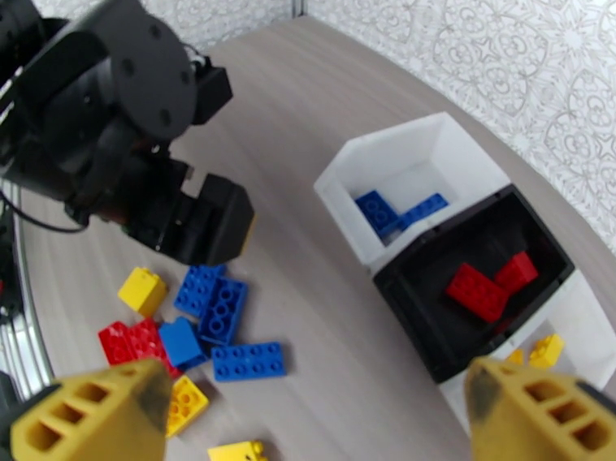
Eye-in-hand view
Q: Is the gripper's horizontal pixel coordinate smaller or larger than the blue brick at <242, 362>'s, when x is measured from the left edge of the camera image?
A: larger
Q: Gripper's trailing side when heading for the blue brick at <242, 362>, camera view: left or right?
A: right
